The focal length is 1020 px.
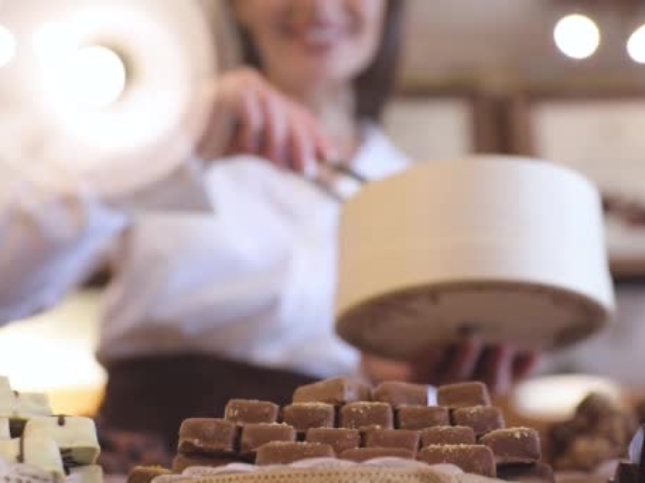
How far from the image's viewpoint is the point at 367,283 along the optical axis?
0.87 metres

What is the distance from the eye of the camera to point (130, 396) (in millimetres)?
1126

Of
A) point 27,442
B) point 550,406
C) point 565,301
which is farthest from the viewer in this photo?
point 550,406

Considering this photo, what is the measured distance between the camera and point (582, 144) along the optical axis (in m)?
2.38

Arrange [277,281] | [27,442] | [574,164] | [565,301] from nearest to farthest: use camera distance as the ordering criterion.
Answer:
[27,442] < [565,301] < [277,281] < [574,164]

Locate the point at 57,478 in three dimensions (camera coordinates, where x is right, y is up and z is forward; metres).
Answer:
(-0.12, -0.11, 0.47)

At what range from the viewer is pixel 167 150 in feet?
3.10

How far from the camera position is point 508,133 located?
237 cm

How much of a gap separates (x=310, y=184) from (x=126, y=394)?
1.25ft

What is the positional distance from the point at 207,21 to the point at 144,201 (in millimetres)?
209

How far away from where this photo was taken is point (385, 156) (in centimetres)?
149

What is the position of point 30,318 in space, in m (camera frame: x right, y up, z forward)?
(-0.32, -0.09, 1.12)

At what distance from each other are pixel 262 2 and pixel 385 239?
1.99 feet

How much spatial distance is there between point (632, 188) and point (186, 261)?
1.43 m

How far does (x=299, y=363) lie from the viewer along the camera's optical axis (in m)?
1.18

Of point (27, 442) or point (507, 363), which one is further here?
point (507, 363)

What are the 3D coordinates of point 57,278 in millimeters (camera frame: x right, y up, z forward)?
(-295, -42, 1129)

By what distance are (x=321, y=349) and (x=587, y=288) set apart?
426mm

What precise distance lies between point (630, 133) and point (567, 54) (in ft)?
0.82

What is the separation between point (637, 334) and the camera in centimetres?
230

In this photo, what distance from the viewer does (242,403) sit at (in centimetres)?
51

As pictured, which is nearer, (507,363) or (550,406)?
(507,363)

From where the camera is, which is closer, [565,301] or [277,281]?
[565,301]
